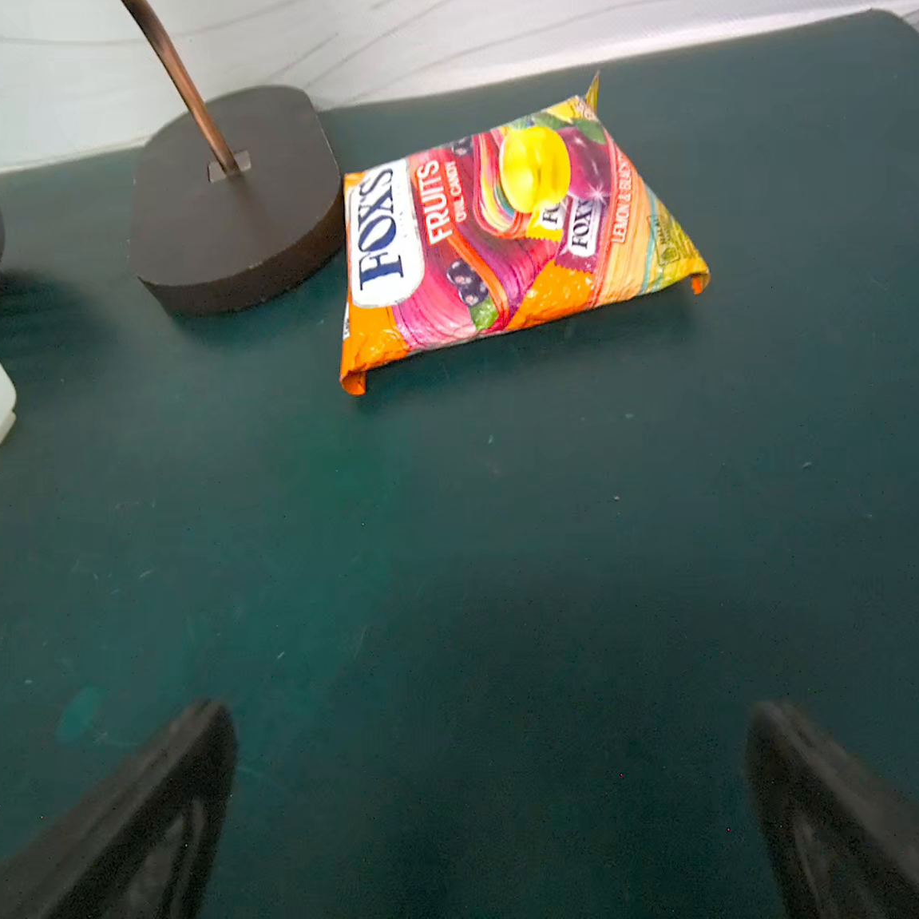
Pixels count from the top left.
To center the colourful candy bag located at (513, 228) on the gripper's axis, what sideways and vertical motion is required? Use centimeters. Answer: 1.4 right / 5.7 up
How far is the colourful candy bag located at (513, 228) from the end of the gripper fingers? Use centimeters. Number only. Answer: 18.9
